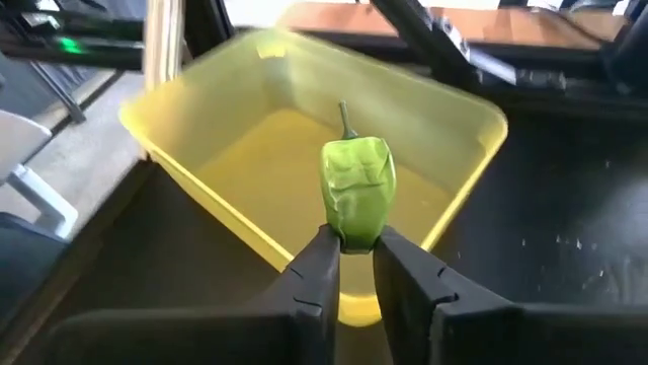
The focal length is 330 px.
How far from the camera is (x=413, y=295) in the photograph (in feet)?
0.23

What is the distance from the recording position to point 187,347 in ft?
0.11

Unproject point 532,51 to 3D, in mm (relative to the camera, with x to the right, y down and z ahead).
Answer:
(155, -101, 250)

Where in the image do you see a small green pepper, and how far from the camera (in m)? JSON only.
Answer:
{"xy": [356, 193], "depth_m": 0.087}

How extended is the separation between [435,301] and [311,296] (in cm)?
2.3

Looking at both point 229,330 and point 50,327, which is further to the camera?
point 50,327

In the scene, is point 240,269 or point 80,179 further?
point 80,179

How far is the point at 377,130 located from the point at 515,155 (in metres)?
0.10

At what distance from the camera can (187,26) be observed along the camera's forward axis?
0.27 metres

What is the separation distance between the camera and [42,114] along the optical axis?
1374 millimetres

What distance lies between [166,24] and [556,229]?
0.963 ft

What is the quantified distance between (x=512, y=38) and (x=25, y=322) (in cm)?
37.9

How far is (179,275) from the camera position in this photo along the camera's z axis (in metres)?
0.19

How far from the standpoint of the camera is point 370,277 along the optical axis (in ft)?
0.58

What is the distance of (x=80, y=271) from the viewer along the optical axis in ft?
0.64

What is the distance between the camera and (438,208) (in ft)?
0.65

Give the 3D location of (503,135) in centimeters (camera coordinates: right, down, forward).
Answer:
(8.0, -2.2, 15.1)

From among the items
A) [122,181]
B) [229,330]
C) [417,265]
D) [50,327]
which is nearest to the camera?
[229,330]
